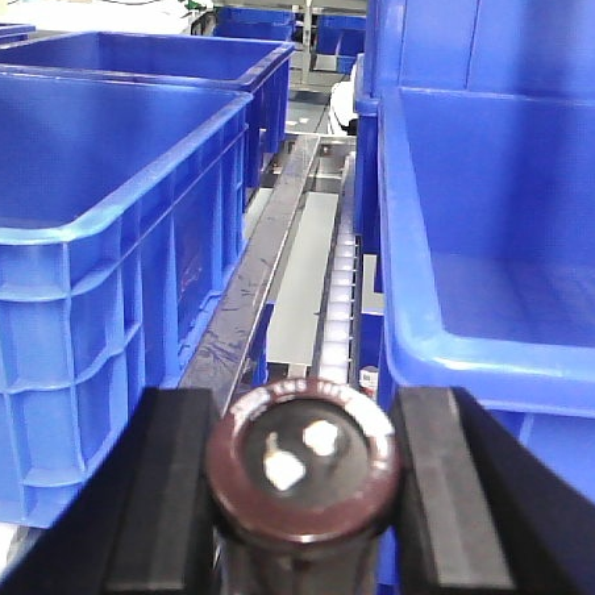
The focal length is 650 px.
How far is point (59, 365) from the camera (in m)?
0.299
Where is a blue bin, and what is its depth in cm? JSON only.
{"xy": [61, 213], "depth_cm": 69.9}
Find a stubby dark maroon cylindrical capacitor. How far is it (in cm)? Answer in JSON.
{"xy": [300, 456], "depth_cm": 9.1}
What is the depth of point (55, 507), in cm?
33.4
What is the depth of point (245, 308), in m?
0.538
